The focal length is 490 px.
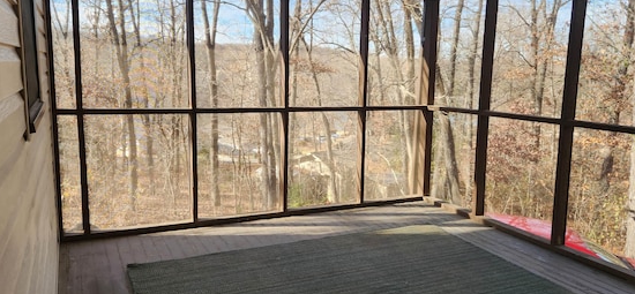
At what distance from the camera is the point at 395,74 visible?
26.5 feet

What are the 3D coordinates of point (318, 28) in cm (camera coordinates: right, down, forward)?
(1, -182, 752)

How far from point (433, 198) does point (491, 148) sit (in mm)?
1737

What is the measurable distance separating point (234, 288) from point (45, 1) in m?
2.73

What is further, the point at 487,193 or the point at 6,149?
the point at 487,193

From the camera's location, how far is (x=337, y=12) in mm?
7615

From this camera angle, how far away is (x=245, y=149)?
7.62 m

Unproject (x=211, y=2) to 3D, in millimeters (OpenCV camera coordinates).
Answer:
(-1496, -2044, 6938)

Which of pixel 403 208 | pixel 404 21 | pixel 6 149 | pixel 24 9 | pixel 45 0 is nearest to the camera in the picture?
pixel 6 149

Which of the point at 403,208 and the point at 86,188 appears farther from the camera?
the point at 403,208

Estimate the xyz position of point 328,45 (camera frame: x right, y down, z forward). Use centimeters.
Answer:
(17, -157, 761)

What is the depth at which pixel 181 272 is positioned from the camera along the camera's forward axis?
3710mm

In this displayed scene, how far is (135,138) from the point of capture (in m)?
6.86

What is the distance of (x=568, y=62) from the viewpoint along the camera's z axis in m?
4.06

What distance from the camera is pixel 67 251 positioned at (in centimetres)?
411

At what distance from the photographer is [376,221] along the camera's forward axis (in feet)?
16.9

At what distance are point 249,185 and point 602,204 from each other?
495 cm

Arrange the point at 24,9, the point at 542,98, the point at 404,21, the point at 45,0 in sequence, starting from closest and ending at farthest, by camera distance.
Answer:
1. the point at 24,9
2. the point at 45,0
3. the point at 542,98
4. the point at 404,21

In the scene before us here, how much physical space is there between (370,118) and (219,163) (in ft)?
8.51

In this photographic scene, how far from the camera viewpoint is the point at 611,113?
5.97m

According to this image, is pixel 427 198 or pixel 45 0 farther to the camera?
pixel 427 198

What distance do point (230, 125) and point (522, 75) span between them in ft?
13.9

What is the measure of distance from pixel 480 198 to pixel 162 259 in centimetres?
322
